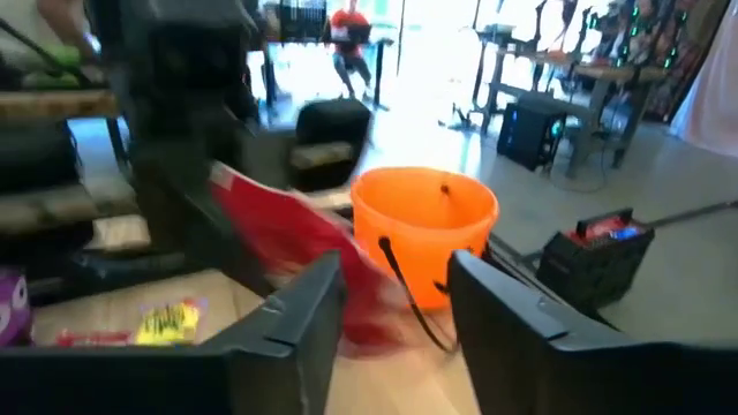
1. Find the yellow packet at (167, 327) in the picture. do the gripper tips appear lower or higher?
higher
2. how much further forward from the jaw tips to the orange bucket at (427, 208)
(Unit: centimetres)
40.5
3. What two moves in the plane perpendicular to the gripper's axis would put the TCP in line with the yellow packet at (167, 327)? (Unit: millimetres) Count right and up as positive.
-222, -205
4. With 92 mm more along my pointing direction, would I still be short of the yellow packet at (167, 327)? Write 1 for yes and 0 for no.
1
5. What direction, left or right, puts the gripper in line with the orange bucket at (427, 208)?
right
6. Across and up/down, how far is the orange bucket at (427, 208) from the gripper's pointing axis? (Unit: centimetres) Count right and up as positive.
7.4, -13.8
